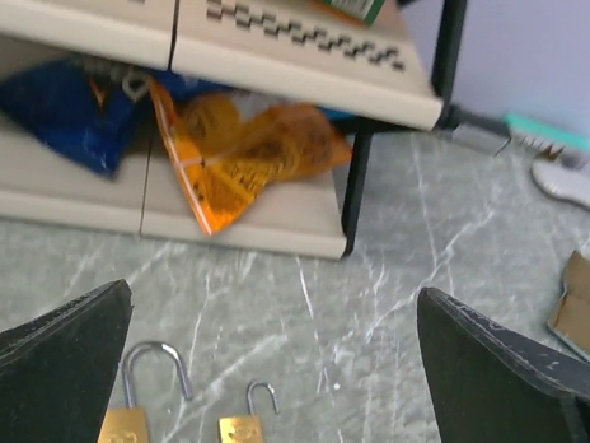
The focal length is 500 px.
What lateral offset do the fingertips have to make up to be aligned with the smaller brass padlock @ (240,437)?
1.5 in to the left.
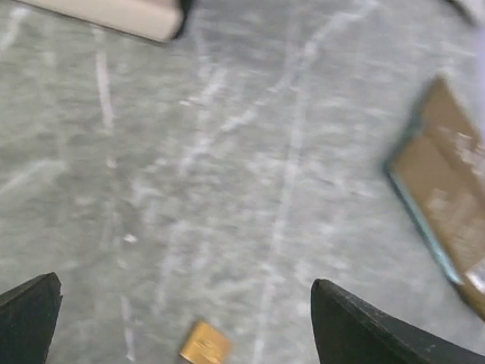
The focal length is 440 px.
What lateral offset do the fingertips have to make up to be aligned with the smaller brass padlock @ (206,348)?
0.4 in to the right.
